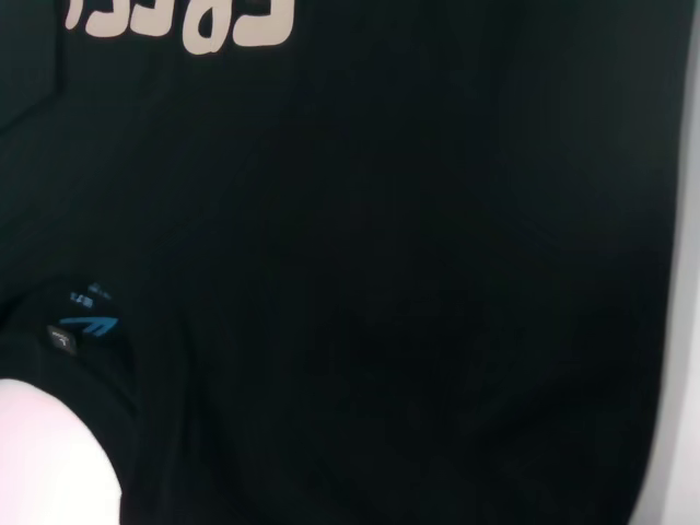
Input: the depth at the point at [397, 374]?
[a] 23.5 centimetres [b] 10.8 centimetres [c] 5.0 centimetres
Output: [a]
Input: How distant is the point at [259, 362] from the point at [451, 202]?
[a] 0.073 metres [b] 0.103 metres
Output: [b]
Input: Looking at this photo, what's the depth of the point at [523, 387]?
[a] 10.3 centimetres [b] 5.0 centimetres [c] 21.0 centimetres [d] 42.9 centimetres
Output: [c]
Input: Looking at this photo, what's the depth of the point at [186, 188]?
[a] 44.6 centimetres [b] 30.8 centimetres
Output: [b]
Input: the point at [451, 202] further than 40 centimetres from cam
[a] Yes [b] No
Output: [b]
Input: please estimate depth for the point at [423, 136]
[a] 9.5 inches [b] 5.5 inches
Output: [a]
